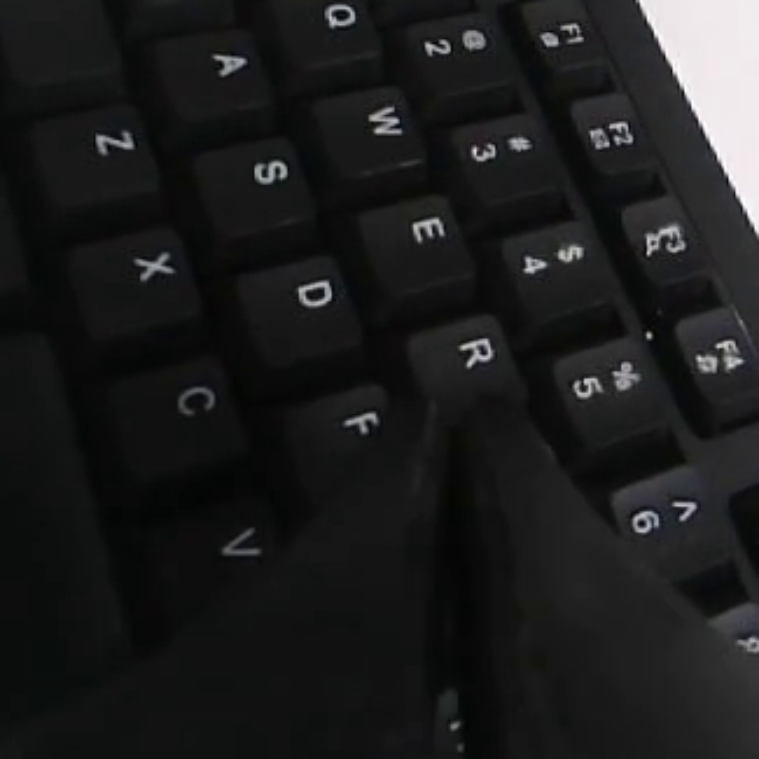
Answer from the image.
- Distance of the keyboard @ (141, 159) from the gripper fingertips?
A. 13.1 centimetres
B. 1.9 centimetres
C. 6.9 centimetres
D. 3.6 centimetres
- C
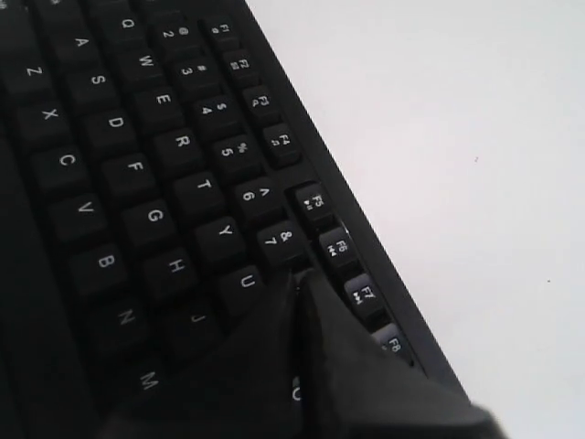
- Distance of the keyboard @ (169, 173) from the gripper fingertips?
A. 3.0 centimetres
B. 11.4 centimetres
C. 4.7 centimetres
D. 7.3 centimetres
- D
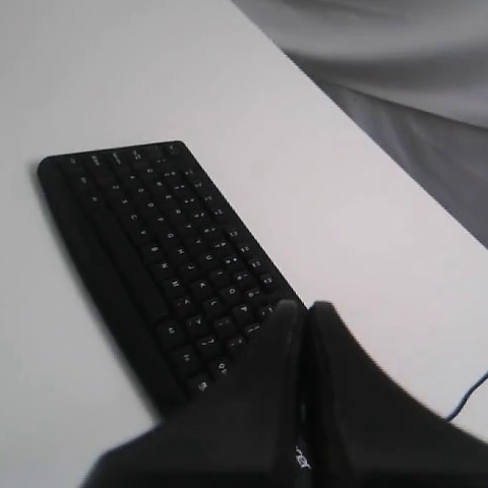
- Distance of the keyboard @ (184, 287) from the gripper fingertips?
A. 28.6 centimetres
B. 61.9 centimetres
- A
